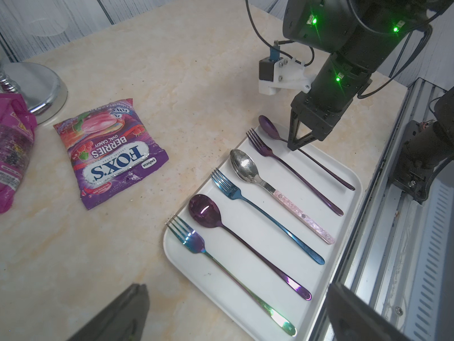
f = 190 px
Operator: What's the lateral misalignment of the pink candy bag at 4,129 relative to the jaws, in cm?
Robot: 29 centimetres left
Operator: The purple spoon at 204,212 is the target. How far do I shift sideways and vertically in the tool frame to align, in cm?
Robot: 3 centimetres left and 7 centimetres down
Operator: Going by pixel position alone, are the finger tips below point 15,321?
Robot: No
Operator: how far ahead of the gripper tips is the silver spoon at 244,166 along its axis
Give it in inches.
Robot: 9 inches
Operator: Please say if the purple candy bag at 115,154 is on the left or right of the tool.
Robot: Left
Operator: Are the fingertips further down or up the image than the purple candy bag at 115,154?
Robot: Down
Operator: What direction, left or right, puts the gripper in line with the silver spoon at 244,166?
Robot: Right
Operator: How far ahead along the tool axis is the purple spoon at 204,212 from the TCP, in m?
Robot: 0.15 metres
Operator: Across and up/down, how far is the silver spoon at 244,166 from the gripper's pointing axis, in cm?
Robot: 3 centimetres right and 4 centimetres down
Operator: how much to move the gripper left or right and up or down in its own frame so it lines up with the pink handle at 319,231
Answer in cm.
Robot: 14 centimetres right and 11 centimetres down
